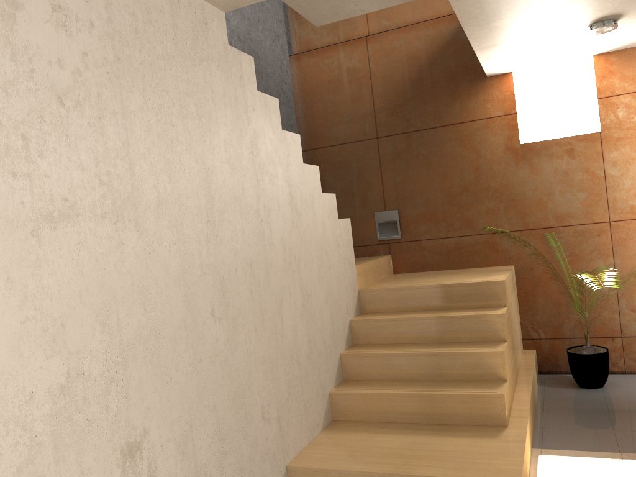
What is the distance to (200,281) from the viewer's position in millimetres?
2334

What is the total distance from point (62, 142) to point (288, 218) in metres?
1.58

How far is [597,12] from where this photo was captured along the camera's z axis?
131 inches

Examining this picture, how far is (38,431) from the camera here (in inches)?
61.4

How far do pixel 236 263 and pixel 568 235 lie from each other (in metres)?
3.05

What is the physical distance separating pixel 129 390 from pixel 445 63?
3.93 m

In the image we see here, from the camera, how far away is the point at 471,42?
366 centimetres

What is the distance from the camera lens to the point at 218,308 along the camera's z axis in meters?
2.43

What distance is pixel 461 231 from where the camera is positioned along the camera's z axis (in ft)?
15.7

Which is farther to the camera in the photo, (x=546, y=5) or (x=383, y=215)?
(x=383, y=215)

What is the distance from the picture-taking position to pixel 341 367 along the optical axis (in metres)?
3.68

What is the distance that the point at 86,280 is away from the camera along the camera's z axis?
1768mm

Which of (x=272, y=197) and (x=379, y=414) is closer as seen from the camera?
(x=272, y=197)

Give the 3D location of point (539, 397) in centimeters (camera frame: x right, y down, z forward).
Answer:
(163, 117, 404)

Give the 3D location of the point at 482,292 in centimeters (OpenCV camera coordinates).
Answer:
(113, 37, 378)

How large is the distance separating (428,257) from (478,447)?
2.29 m

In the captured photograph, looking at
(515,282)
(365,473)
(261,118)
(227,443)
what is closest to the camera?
(227,443)

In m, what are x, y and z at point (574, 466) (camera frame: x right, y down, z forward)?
(1.34, 1.19, 2.87)

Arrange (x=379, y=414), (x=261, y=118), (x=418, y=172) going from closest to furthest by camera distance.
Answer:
(x=261, y=118) → (x=379, y=414) → (x=418, y=172)

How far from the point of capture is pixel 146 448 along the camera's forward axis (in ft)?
6.38

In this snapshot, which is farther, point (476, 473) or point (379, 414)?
point (379, 414)

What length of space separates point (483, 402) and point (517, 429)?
0.21 meters

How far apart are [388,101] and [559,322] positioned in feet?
7.85
